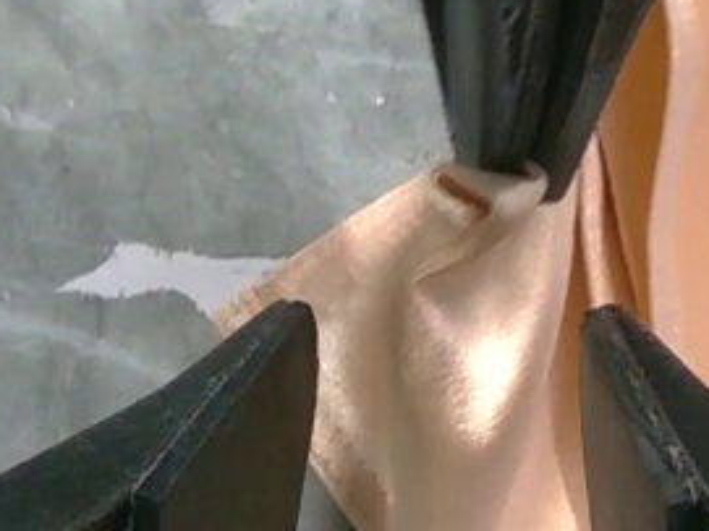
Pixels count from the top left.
the surface at (686, 142) observed depth - 8.0 inches
the surface at (40, 495) distance from the surface at (223, 372) - 1.3 inches
d(the surface at (139, 221), the surface at (320, 265)) - 1.2 inches
spatial distance the surface at (260, 121) to the surface at (686, 142) - 3.1 inches
the surface at (320, 265) camera depth - 7.6 inches
